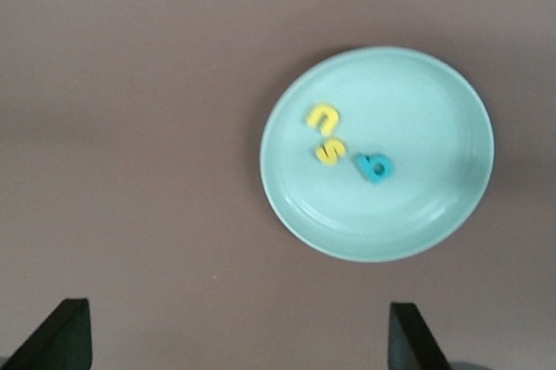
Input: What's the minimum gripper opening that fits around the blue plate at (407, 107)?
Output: Around 7.8 inches across.
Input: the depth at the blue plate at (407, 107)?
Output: It's about 17.1 inches away.
